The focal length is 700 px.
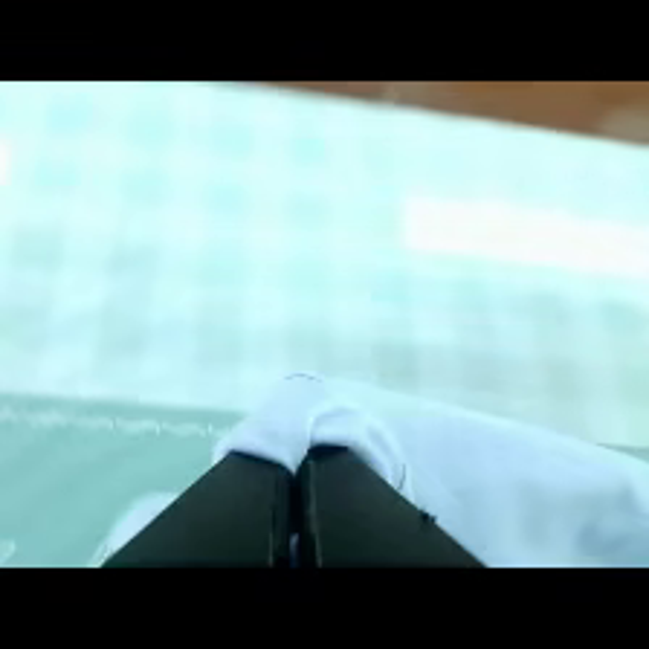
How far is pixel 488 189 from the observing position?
70.9 cm

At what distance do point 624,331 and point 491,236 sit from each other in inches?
6.10

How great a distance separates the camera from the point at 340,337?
23.68 inches

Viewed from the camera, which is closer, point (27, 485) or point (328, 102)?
point (27, 485)

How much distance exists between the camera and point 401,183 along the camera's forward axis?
0.69 m

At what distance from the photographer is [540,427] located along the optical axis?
59.7cm

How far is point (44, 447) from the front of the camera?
508 mm

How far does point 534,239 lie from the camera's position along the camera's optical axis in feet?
2.27

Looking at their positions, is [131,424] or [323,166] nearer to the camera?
[131,424]

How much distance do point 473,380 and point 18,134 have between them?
1.512 feet

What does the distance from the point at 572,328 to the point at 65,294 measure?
0.46m

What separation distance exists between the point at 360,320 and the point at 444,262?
110 mm

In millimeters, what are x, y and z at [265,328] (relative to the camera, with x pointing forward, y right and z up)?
(592, -32, 6)

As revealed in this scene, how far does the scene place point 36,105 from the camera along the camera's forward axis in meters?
0.64

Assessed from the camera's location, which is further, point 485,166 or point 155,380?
point 485,166

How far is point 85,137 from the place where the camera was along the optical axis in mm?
639

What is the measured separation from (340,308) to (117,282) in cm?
19.2

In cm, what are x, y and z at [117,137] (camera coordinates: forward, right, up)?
(64.6, -17.2, 18.4)

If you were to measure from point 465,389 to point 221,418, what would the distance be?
0.695 feet

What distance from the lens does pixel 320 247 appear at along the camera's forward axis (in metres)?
0.64

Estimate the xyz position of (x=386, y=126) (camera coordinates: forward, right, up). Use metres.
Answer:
(0.719, 0.087, 0.217)
